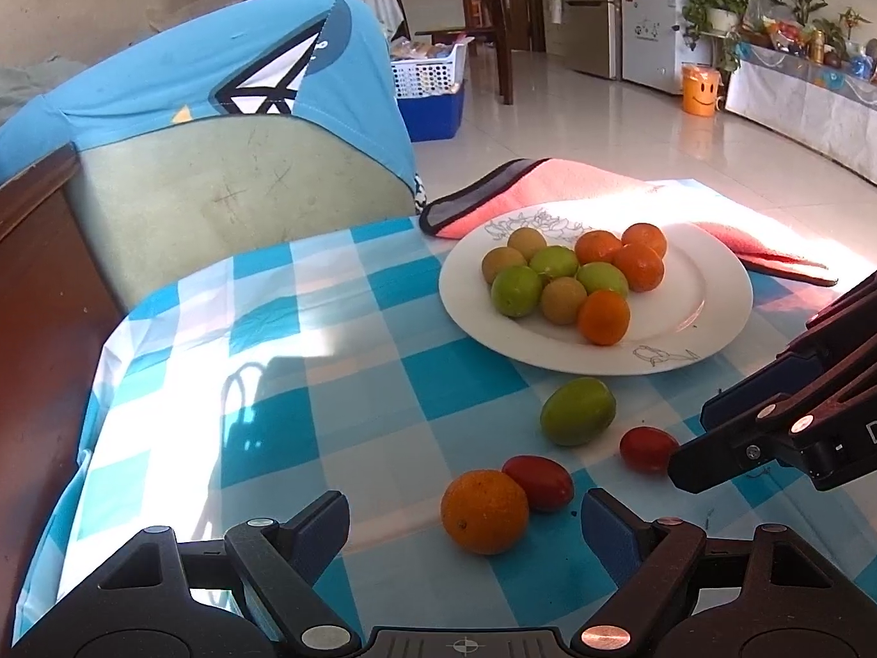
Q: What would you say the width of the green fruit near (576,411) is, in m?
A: Just about 0.036 m.
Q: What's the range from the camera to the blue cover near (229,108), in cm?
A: I'd estimate 31.1 cm.
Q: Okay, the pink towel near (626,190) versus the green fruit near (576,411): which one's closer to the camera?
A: Pretty sure it's the green fruit.
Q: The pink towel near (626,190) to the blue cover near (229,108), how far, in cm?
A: They're about 34.2 cm apart.
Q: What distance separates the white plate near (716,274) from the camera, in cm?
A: 28.3 cm or so.
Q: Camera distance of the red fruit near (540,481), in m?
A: Maybe 0.187 m.
